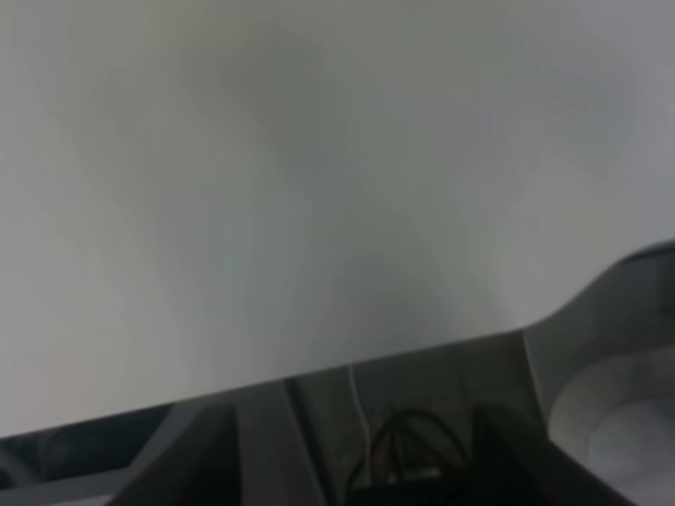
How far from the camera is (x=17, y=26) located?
29.9 cm

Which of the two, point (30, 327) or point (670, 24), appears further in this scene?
point (30, 327)

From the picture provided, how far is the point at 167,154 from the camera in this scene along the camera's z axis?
306mm

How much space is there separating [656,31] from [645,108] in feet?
0.096

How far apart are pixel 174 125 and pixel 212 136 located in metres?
0.019

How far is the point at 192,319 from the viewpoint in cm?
33.7

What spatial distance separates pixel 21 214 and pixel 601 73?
28.4 cm

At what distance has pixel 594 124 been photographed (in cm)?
26.5

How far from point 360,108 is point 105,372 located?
0.676ft

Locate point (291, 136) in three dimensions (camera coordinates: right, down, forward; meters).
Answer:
(-0.020, -0.052, 0.291)

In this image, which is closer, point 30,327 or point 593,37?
point 593,37

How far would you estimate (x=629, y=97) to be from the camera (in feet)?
0.848

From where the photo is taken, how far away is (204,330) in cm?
33.8

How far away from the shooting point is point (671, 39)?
248 mm

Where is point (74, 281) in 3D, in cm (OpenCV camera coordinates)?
(-13.9, 1.6, 34.3)

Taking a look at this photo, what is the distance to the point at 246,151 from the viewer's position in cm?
29.8

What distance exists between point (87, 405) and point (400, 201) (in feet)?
0.718

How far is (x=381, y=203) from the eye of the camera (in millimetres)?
295

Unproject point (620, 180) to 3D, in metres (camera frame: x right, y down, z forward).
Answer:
(0.119, -0.030, 0.271)

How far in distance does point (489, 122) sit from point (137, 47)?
160mm
